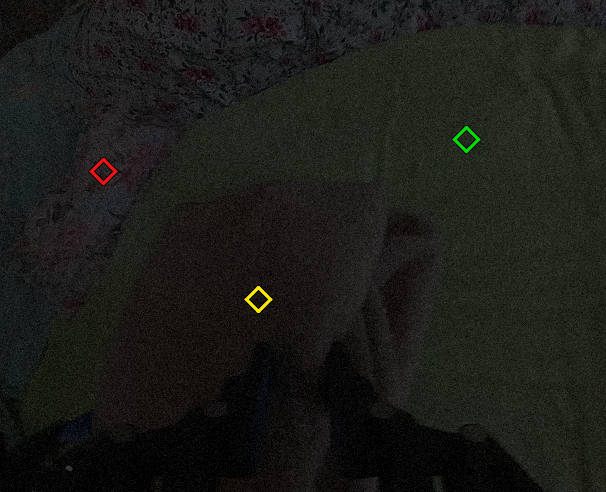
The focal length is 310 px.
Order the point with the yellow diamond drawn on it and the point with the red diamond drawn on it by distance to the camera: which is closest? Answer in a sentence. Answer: Out of the point with the yellow diamond drawn on it and the point with the red diamond drawn on it, closest to the camera is the point with the yellow diamond drawn on it.
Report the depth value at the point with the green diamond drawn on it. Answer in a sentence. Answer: The camera depth at the point with the green diamond drawn on it is 19.5cm.
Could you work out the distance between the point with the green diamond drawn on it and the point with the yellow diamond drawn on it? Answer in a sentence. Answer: A straight line from the point with the green diamond drawn on it to the point with the yellow diamond drawn on it would be 18.5cm long.
